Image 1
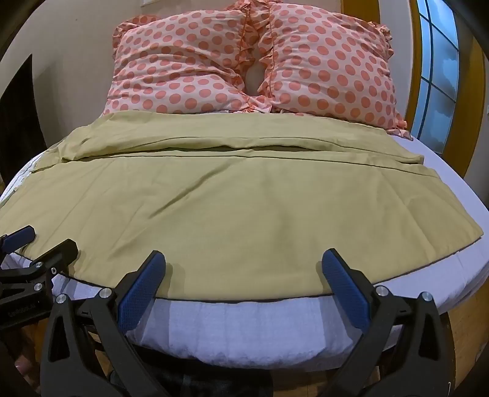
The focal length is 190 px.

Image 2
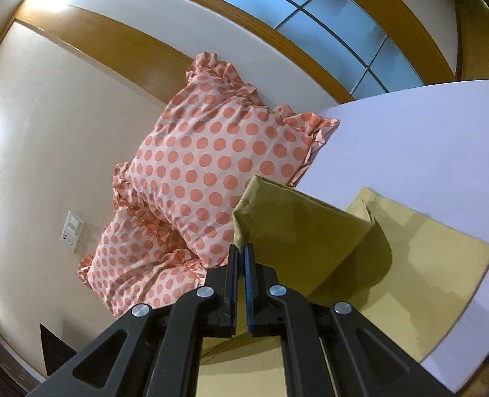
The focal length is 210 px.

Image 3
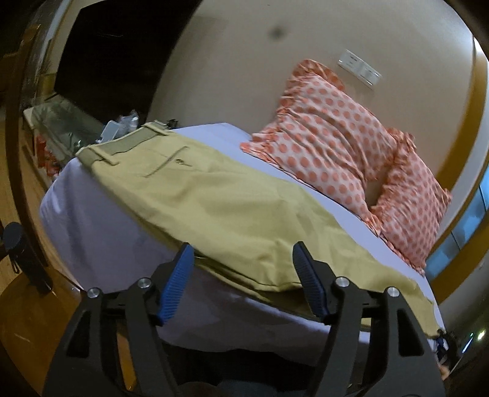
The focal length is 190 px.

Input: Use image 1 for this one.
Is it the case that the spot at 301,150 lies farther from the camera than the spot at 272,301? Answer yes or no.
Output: yes
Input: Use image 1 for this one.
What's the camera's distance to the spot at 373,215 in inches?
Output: 5.7 inches
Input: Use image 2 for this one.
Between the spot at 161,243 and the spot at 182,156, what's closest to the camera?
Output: the spot at 182,156
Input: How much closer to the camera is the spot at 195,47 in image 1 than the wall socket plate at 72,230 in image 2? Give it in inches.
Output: 8.7 inches
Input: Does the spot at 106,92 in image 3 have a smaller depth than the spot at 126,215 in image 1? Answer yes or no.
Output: no
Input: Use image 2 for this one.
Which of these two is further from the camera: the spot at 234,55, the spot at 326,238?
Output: the spot at 234,55
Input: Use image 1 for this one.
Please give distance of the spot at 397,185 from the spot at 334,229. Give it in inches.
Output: 5.6 inches
